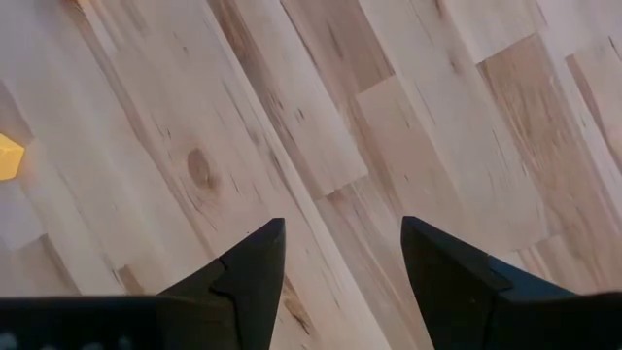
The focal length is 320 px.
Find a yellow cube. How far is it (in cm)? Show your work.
Pixel: (12, 151)
Endpoints: (12, 141), (12, 178)
Apparent span = 178 − 141 = 37 px
Physical span ≈ 3.1 cm
Depth = focal length × physical span ÷ apparent span = 320 × 3.1 ÷ 37 = 26.8 cm
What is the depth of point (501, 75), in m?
0.192
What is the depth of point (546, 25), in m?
0.185
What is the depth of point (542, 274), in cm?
20.3
